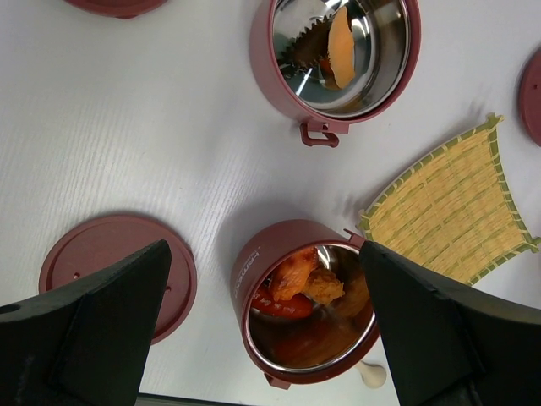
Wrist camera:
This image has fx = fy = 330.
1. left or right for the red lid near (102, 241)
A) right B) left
B)
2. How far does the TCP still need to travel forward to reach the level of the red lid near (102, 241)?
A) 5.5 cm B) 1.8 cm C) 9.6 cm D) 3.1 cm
C)
